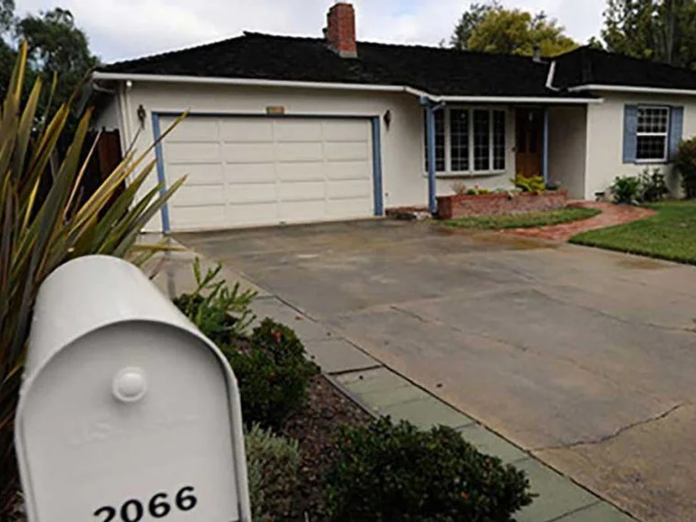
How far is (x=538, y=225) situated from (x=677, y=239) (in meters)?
2.67

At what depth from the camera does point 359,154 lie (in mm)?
12903

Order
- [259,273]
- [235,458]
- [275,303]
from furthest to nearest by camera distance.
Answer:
[259,273] → [275,303] → [235,458]

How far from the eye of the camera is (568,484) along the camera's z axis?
2404 mm

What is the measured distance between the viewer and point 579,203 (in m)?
13.7

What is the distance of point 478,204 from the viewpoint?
1225cm

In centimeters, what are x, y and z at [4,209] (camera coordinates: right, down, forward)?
(-100, -15, 181)

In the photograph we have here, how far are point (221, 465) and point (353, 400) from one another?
2.12 m

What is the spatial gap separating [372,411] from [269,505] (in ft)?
3.58

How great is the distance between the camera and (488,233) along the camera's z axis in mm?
10174

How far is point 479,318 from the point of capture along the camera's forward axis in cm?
503

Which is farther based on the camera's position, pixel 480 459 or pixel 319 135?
pixel 319 135

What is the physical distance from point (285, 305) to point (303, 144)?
7.22 metres

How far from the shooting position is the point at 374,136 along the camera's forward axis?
12923mm

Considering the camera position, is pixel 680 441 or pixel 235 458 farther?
pixel 680 441

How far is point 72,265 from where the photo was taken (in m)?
1.53

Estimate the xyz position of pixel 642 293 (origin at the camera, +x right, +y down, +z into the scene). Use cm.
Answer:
(292, 32, 567)

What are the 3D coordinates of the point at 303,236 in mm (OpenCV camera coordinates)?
(-778, -439, 10516)

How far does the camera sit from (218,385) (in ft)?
3.80

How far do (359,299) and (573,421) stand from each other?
3.02 m

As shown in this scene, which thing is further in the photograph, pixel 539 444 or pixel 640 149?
pixel 640 149

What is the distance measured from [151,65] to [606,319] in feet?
30.8

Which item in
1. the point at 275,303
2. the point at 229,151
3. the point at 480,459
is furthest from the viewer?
the point at 229,151
